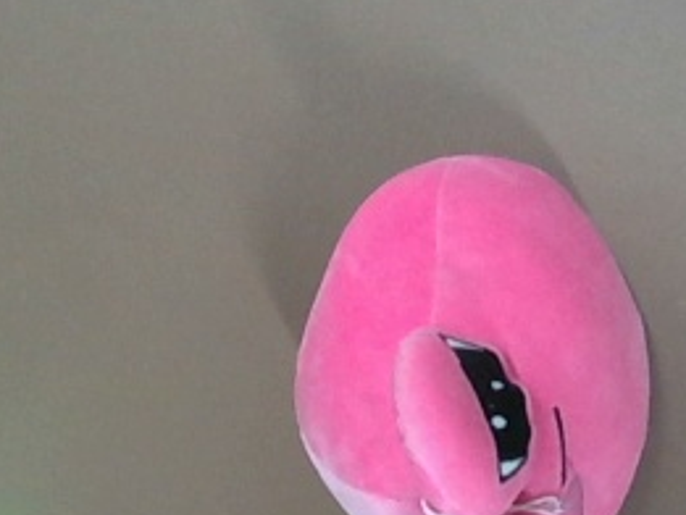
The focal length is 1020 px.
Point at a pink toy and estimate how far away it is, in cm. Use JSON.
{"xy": [474, 342], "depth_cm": 33.6}
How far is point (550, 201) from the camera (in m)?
0.396
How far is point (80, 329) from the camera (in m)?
0.527
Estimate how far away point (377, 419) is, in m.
0.366
